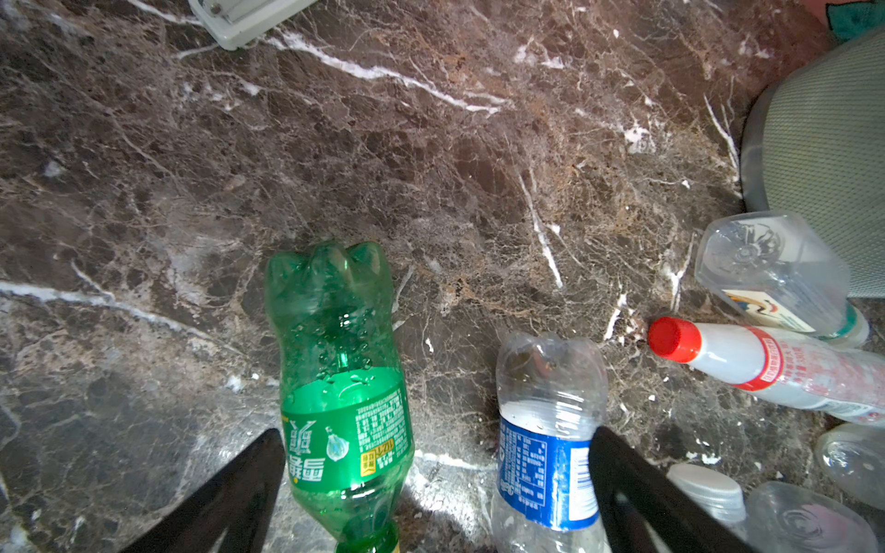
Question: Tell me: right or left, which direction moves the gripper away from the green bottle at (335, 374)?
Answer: right

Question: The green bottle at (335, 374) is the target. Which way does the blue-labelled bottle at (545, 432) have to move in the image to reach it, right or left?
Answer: left

